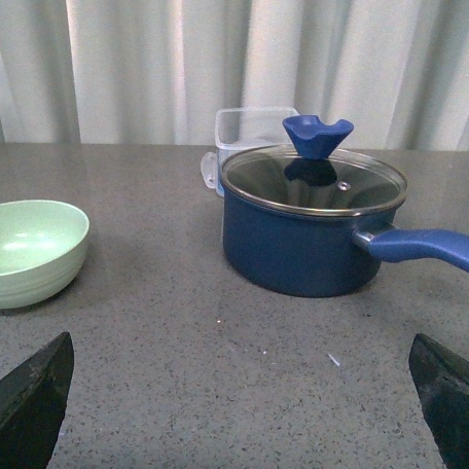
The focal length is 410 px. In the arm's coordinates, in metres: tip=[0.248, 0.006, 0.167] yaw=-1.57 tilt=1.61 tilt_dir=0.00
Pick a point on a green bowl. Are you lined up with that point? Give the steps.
Green bowl: at (10, 254)
Spot straight below the gripper: below the image
Offset right in the image ≈ -0.200 m
Offset up in the image ≈ 0.281 m
Image right, in the arm's axes = (cos(yaw), sin(yaw)) = (cos(-1.57), sin(-1.57)) = (0.001, -1.000)
Image up, in the arm's axes = (-sin(yaw), cos(yaw)) = (1.000, 0.001)
Move = offset right · image right + offset up · image up = -0.200 · (0.001, -1.000) + 0.281 · (1.000, 0.001) = (0.281, 0.200) m
Target = tip + move = (0.248, 0.006) + (0.281, 0.200) = (0.529, 0.206) m
Length of the move = √(0.281² + 0.200²) = 0.345 m
Lined up (within 0.02 m)? 0.345 ≥ 0.02, so no
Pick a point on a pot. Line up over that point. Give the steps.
Pot: at (310, 231)
Spot straight below the gripper: below the image
Offset right in the image ≈ 0.078 m
Offset up in the image ≈ 0.220 m
Image right, in the arm's axes = (cos(yaw), sin(yaw)) = (cos(-1.57), sin(-1.57)) = (0.001, -1.000)
Image up, in the arm's axes = (-sin(yaw), cos(yaw)) = (1.000, 0.001)
Move = offset right · image right + offset up · image up = 0.078 · (0.001, -1.000) + 0.220 · (1.000, 0.001) = (0.220, -0.078) m
Target = tip + move = (0.248, 0.006) + (0.220, -0.078) = (0.468, -0.072) m
Length of the move = √(0.220² + (-0.078)²) = 0.233 m
Lined up to begin with (within 0.02 m)? 0.233 ≥ 0.02, so no
